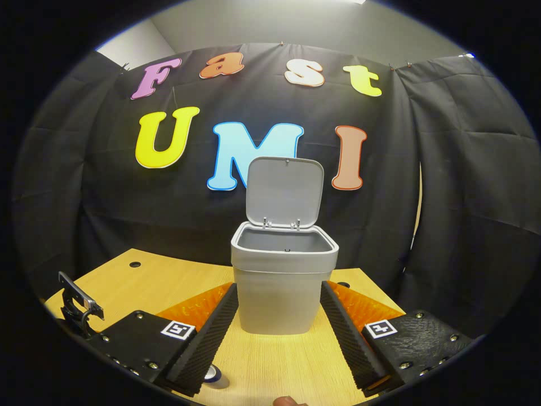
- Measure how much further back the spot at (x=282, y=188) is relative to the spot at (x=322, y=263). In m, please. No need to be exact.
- 0.16 m
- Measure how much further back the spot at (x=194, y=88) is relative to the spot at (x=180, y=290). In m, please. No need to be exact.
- 0.13 m
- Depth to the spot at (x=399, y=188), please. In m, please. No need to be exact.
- 0.64 m
